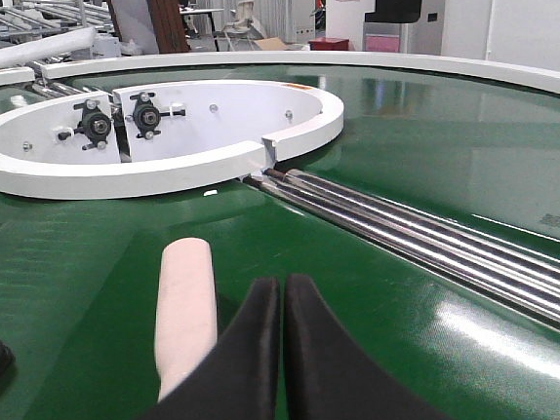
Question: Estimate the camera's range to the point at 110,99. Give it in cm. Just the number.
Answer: 104.3

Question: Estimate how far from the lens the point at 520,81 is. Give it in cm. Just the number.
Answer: 114.0

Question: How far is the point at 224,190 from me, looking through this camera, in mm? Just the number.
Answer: 622

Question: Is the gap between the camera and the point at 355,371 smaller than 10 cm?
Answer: Yep

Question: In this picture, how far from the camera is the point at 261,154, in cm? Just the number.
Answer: 66.1

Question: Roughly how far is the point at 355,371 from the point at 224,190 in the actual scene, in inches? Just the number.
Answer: 21.8

